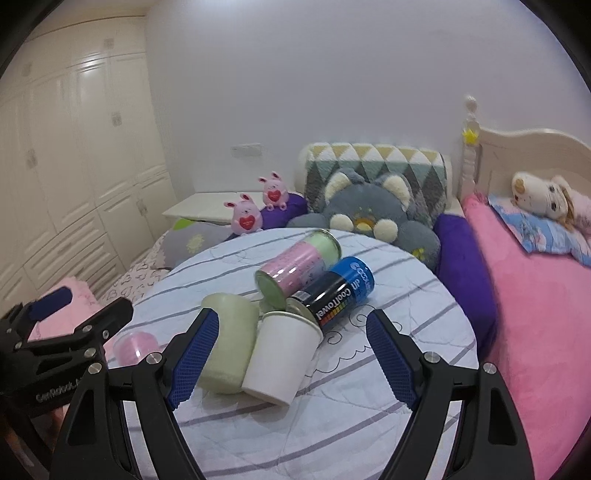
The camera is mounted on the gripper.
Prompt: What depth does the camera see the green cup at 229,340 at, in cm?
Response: 22.1

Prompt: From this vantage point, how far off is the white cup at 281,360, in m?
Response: 0.200

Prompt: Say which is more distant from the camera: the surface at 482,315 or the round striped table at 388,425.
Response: surface at 482,315

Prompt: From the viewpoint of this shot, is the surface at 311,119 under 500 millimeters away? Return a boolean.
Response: false

